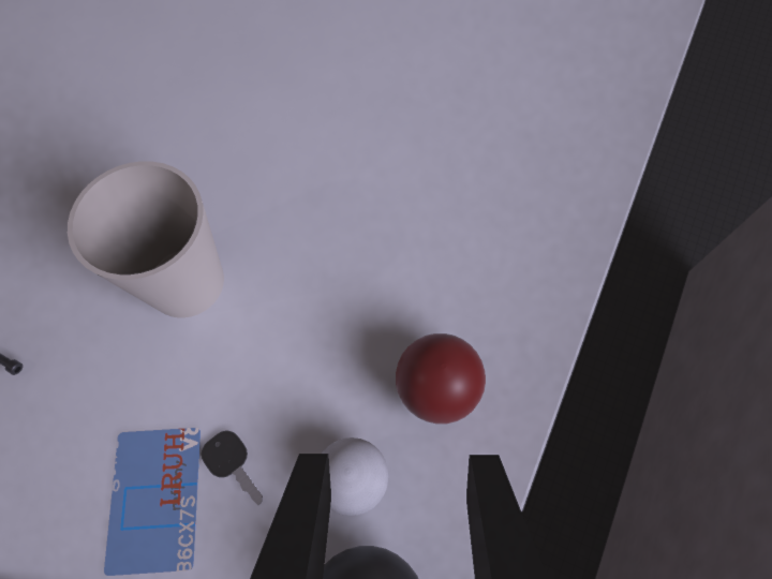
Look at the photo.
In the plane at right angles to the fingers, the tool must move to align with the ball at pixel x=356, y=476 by 0.022 m left and 0.171 m down.
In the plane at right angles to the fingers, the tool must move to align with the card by 0.152 m left and 0.213 m down.
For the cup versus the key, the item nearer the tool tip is the key.
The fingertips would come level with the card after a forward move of 0.187 m.
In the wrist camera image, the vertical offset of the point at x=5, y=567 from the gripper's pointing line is 0.238 m down.
